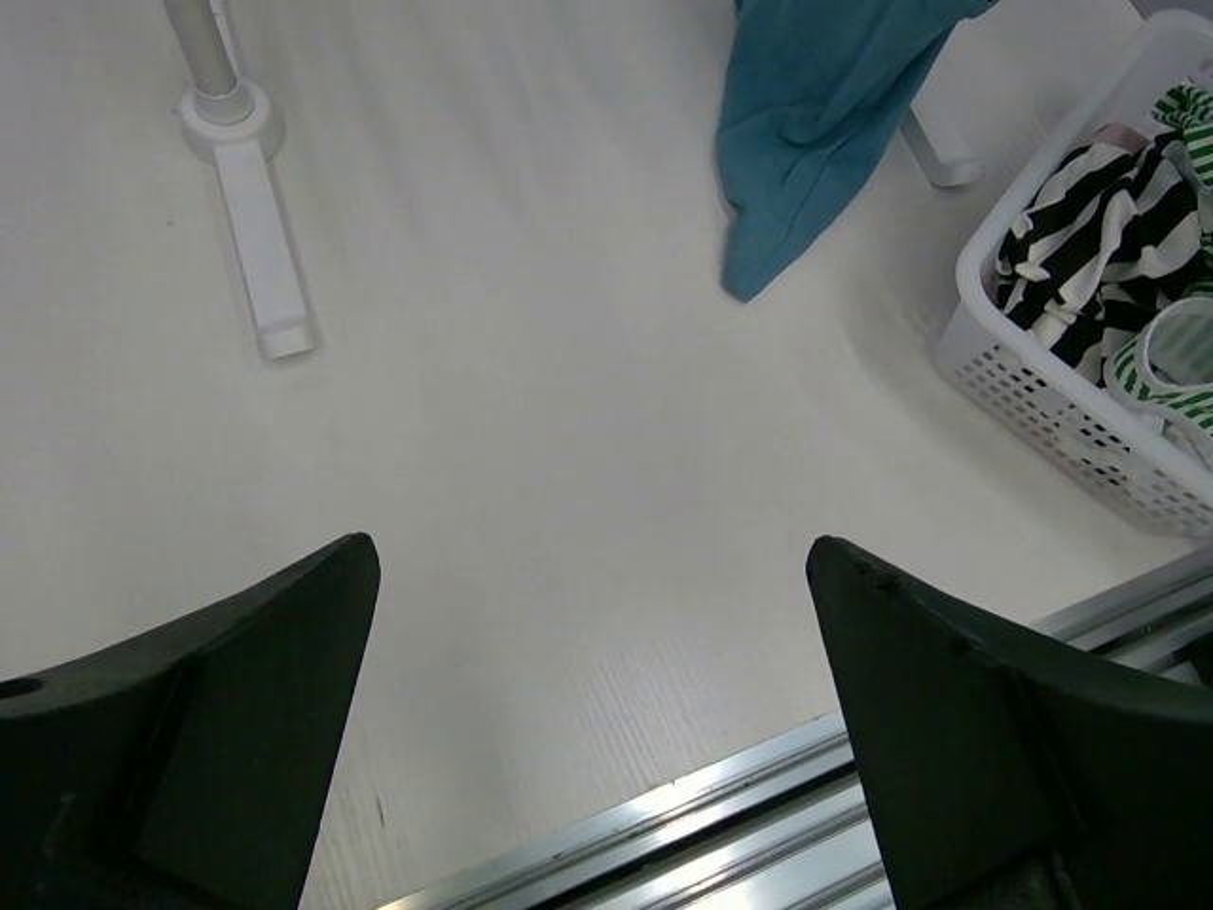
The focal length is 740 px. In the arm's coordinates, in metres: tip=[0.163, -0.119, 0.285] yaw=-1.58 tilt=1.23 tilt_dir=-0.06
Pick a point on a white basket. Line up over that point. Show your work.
White basket: pixel (988, 355)
Spot straight below the gripper: (533, 675)
Error right in the image ≈ 0.266 m
Error up in the image ≈ 0.190 m
Image right, in the arm's axes = (cos(yaw), sin(yaw)) = (cos(-1.58), sin(-1.58)) = (-0.009, -1.000)
Image up, in the arm's axes = (-sin(yaw), cos(yaw)) = (1.000, -0.009)
Move = error right × image right + error up × image up = 0.266 × (-0.009, -1.000) + 0.190 × (1.000, -0.009) = (0.188, -0.268) m
Goal = tip + move = (0.163, -0.119) + (0.188, -0.268) = (0.351, -0.387) m
Distance to move = √(0.188² + (-0.268)²) = 0.327 m
Already lined up (within 0.02 m)? 0.327 ≥ 0.02, so no
